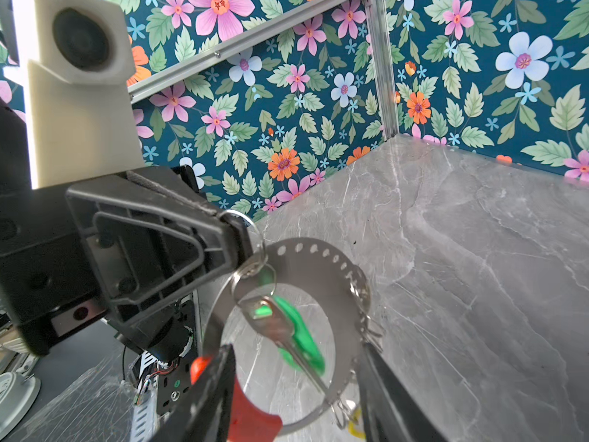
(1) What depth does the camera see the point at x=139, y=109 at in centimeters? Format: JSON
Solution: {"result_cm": 56.6}
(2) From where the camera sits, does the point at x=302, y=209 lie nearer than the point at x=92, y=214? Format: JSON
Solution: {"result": false}
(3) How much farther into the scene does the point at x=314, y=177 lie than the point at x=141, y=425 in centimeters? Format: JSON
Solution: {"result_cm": 42.4}
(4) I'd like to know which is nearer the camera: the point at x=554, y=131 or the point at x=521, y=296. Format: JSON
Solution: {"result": "point at x=521, y=296"}
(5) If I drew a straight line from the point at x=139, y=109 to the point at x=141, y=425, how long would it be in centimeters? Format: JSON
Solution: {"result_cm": 57.9}
